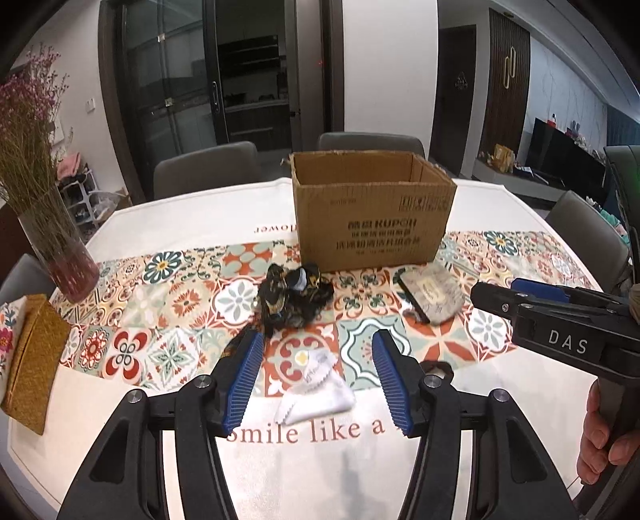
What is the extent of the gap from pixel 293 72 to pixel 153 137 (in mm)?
1052

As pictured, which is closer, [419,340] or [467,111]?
[419,340]

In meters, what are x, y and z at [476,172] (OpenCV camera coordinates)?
(1.768, -1.109, 2.150)

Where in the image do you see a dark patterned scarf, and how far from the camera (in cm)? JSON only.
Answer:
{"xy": [293, 294], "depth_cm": 29.4}

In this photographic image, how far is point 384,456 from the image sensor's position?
0.196m

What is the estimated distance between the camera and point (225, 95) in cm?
267.8

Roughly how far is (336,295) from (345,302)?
19 millimetres

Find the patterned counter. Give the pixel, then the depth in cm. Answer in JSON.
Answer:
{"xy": [500, 248], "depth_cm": 43.2}

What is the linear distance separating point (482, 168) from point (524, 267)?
2.376m

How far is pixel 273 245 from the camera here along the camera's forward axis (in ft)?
1.483

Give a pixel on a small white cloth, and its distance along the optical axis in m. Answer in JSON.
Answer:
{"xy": [315, 394], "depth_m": 0.245}

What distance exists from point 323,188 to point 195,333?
0.860 feet

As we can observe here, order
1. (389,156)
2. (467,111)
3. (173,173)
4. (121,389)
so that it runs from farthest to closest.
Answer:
1. (467,111)
2. (173,173)
3. (389,156)
4. (121,389)

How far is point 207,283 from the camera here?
38.4 centimetres

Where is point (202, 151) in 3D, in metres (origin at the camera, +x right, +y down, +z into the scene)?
(-0.365, -0.384, 0.652)

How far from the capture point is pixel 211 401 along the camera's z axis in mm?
73

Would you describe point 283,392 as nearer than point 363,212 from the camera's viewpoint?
Yes

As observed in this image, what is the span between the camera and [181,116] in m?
1.182

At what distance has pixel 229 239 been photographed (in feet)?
1.554

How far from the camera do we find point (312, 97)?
1307mm
